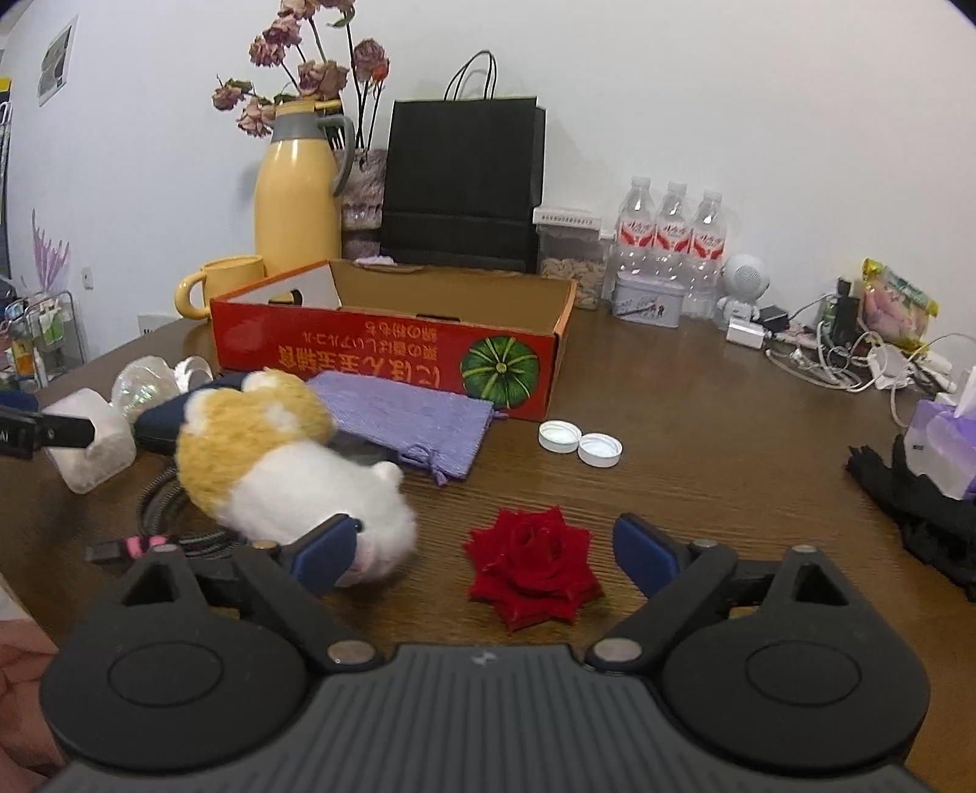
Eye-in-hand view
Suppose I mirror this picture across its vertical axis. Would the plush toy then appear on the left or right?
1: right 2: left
1
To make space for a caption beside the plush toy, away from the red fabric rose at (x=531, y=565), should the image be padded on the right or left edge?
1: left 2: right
1
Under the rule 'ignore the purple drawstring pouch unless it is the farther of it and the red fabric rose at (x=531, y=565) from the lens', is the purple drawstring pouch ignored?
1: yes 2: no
2
